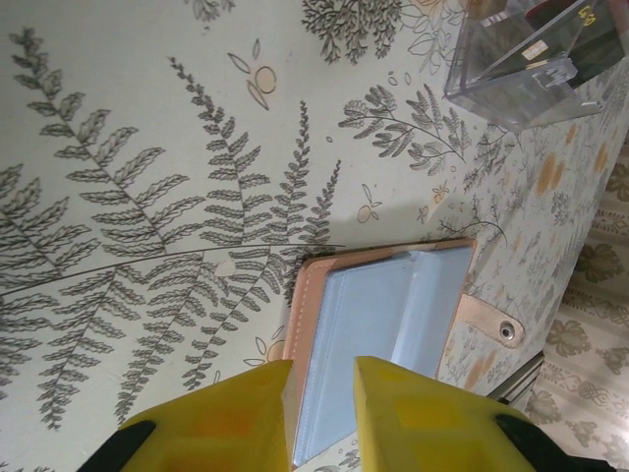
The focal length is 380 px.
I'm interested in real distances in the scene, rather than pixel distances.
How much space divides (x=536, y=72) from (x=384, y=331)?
14.3 cm

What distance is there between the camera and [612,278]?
62.5cm

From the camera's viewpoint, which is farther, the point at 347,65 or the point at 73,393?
the point at 347,65

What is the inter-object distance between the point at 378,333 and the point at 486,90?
5.01 inches

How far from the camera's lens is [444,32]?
0.541 feet

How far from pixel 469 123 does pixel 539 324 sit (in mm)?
458

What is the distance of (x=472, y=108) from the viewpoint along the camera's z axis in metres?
0.198

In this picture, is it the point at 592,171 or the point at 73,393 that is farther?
the point at 592,171

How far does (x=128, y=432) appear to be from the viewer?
2.39 inches

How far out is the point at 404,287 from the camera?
195mm

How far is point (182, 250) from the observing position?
108mm

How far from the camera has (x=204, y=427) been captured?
0.070m

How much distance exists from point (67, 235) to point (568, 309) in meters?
0.779

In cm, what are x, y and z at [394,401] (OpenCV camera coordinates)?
(1.4, 3.0, 6.9)

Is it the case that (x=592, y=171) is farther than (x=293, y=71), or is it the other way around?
(x=592, y=171)

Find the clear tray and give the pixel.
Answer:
(536,64)

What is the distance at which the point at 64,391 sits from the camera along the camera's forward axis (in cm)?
9.7

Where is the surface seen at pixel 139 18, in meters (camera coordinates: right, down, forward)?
(-0.039, -0.048, 0.083)
